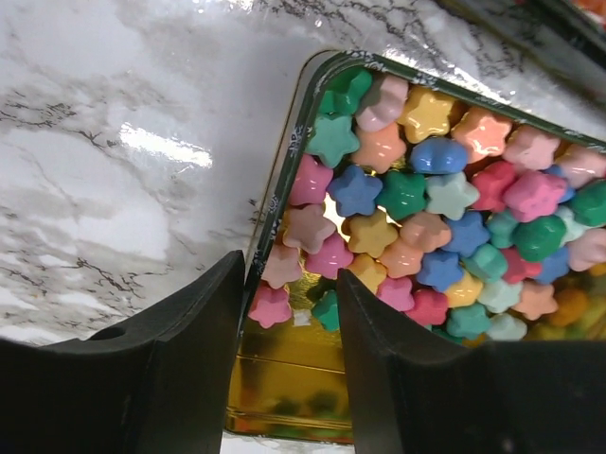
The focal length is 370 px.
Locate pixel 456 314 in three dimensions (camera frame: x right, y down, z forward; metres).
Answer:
(0.083, 0.046, 0.203)

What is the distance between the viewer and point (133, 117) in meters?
0.155

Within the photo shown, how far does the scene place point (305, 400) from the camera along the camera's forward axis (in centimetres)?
19.8

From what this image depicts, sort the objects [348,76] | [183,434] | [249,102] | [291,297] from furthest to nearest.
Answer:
[291,297], [249,102], [348,76], [183,434]

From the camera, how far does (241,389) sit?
191 mm

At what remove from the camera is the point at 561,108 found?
0.169m

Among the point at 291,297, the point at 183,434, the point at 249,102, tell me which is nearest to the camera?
the point at 183,434

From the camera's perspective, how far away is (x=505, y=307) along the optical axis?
0.198 m

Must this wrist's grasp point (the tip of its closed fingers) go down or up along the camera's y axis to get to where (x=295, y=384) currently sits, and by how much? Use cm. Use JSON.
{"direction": "down", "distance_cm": 6.7}

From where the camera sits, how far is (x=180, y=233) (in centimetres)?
18.2

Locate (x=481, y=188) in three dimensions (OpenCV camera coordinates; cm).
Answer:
(7.8, -1.9, 16.4)

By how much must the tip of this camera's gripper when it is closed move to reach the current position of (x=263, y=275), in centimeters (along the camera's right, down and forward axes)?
(-1.4, 0.2, 2.8)

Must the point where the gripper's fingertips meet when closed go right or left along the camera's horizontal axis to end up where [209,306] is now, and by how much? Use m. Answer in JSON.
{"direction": "left", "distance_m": 0.020}

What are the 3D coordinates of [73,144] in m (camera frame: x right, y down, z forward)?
(-0.099, -0.037, 0.157)

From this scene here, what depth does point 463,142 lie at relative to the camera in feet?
0.504

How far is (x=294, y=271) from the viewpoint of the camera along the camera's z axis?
0.583ft

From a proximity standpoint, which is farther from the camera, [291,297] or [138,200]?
[291,297]

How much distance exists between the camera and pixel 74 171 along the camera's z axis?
16.3 centimetres

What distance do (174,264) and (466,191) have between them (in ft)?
0.474

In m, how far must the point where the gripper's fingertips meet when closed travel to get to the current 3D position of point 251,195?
0.049

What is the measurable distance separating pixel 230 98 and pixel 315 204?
0.189 ft

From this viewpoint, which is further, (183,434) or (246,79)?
(246,79)

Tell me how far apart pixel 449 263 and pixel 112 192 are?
16.4cm

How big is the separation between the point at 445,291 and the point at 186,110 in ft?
0.504

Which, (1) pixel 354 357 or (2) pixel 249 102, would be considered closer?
(1) pixel 354 357

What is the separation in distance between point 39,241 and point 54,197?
2.7 cm
